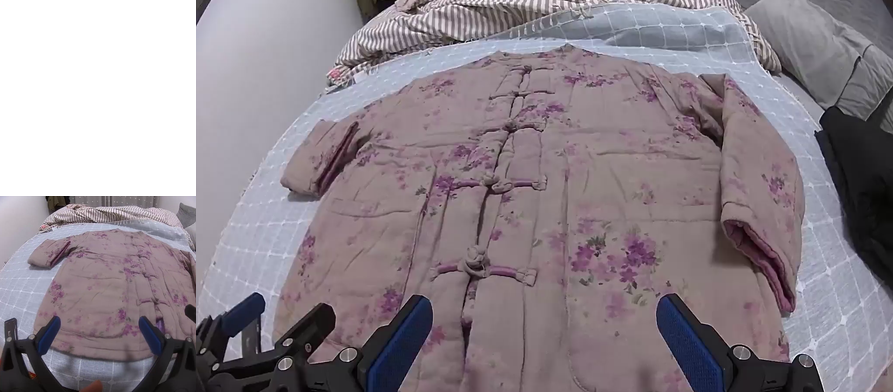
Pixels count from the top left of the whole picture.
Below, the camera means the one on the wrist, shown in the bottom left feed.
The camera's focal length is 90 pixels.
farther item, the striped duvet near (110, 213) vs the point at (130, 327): striped duvet near (110, 213)
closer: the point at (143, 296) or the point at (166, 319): point at (166, 319)
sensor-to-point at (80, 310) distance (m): 0.194
